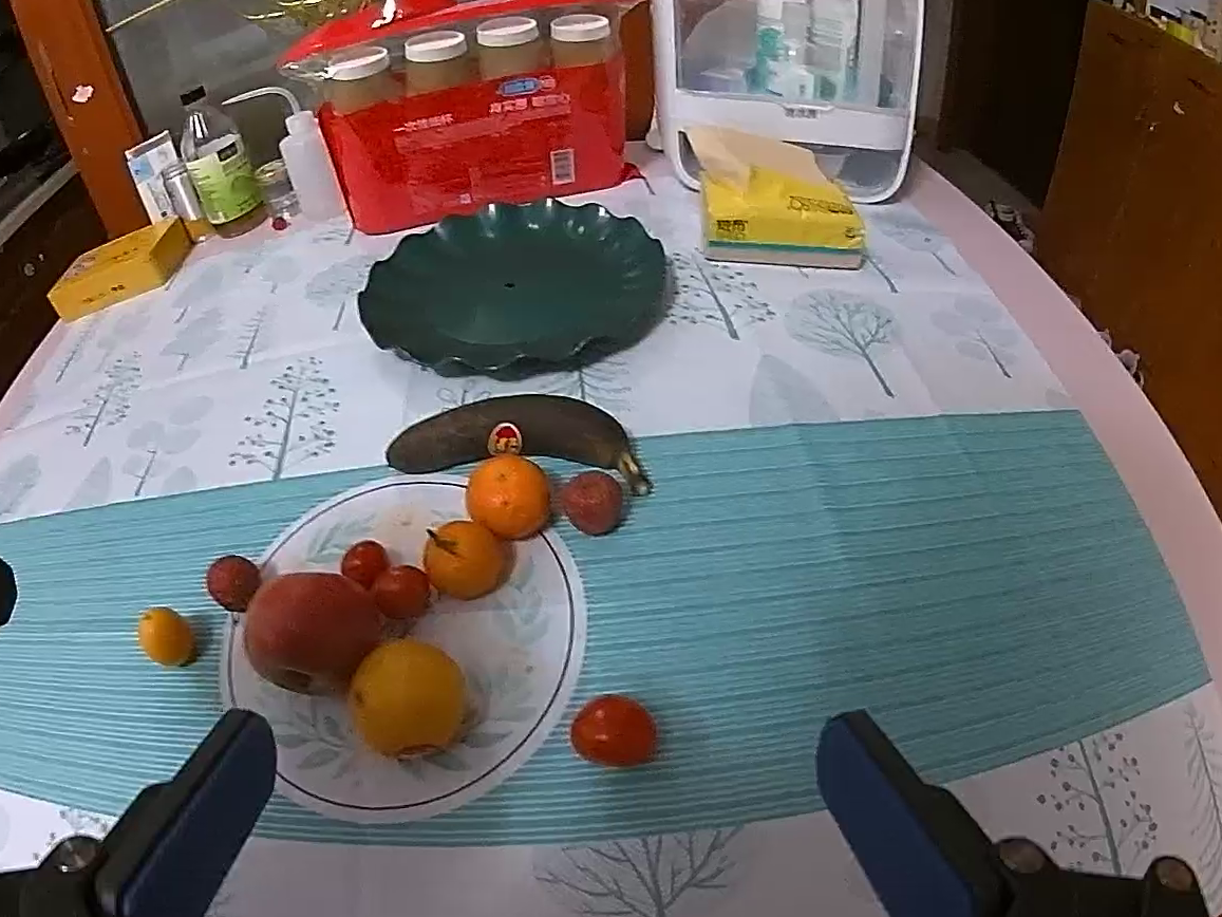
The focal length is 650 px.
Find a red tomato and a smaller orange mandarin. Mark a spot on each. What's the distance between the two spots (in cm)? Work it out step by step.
Red tomato: pixel (614, 729), depth ≈ 25.9 cm
Smaller orange mandarin: pixel (467, 559), depth ≈ 31.3 cm
Difference in the image plane ≈ 9.6 cm
Depth difference = 31.3 − 25.9 = 5.4 cm
Distance = √(difference in the image plane² + depth difference²) = √(9.6² + 5.4²) = 11.0 cm
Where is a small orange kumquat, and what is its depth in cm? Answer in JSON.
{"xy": [166, 636], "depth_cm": 30.8}
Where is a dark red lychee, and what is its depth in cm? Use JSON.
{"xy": [231, 583], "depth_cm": 32.9}
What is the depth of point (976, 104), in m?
2.107
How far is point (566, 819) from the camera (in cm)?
26.2
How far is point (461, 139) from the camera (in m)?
0.515
